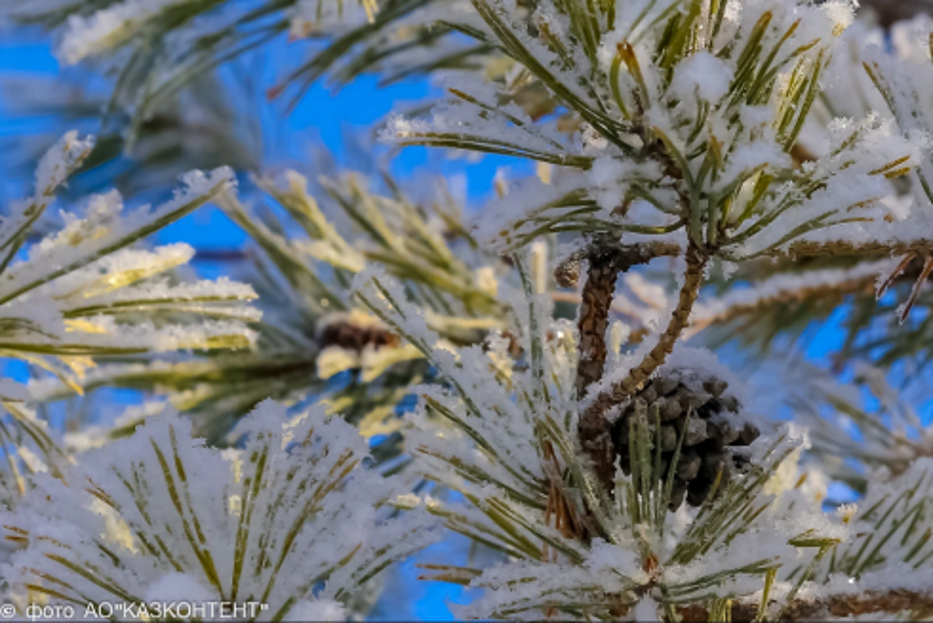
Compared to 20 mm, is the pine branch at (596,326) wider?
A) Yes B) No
B

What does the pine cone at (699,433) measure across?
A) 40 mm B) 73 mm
A

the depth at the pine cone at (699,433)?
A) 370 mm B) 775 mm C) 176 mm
A

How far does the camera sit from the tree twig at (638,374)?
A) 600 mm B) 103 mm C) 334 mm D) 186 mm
C

